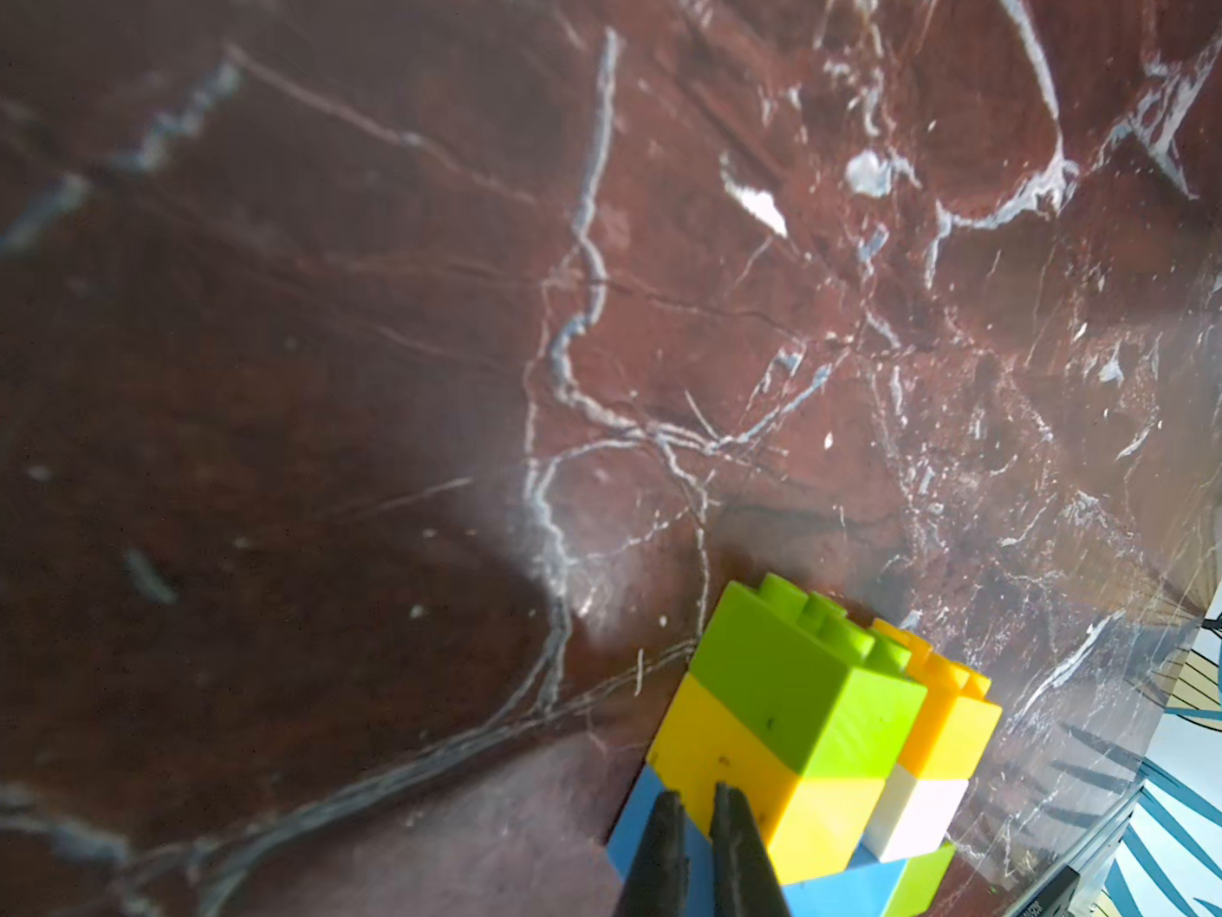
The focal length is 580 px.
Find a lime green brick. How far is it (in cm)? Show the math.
Position in the image: (800, 672)
Edge pixels: (710, 621), (903, 744)
Size in the image = √((903 − 710)² + (744 − 621)²) = 229 px
True size ≈ 4.3 cm
Depth = focal length × true size ÷ size in the image = 580 × 4.3 ÷ 229 = 10.9 cm
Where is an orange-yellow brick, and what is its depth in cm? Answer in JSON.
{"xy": [956, 722], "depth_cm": 13.1}
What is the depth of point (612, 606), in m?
0.101
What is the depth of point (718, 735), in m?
0.108
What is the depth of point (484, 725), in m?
0.092
